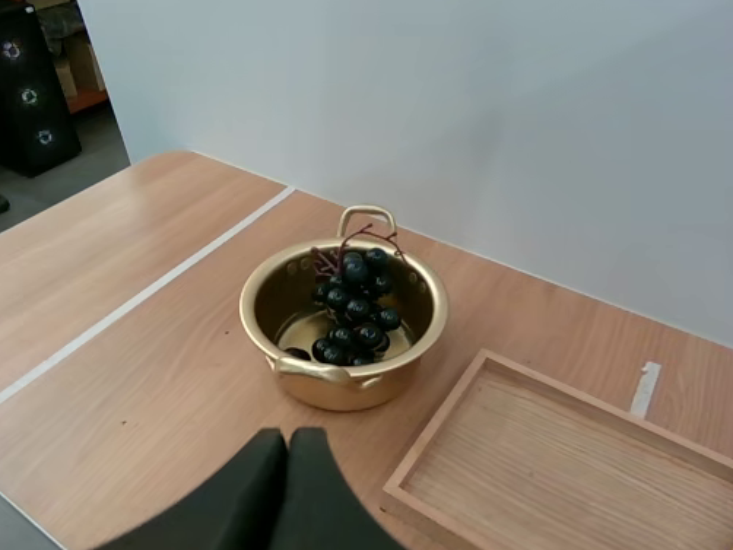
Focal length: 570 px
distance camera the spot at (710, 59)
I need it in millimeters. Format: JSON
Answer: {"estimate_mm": 411}
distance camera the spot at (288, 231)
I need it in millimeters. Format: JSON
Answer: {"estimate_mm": 655}
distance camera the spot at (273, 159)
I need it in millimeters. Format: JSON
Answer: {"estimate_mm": 721}
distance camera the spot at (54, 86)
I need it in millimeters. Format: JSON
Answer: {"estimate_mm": 2226}
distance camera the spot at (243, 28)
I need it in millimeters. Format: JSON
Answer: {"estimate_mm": 631}
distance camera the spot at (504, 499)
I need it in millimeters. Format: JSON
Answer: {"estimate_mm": 390}
